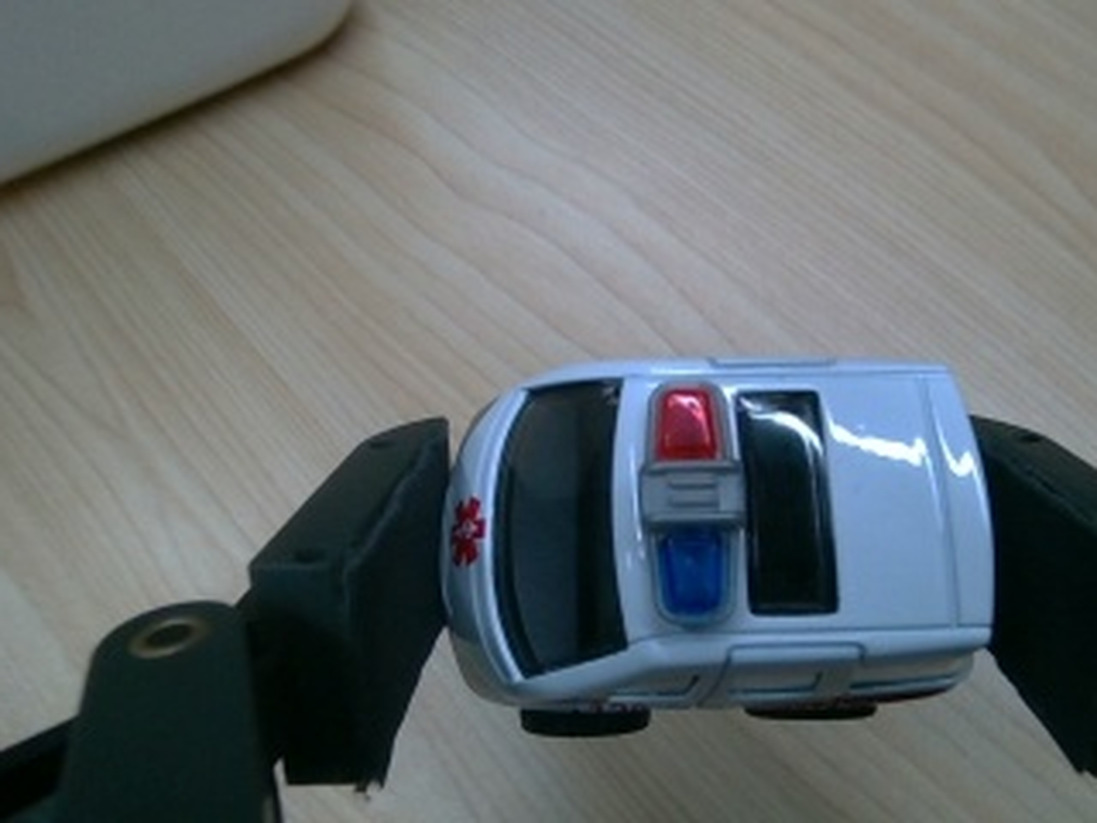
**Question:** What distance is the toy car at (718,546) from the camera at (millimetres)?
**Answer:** 76

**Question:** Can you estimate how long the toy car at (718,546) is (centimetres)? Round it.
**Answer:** 6

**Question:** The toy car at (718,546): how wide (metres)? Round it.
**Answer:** 0.04

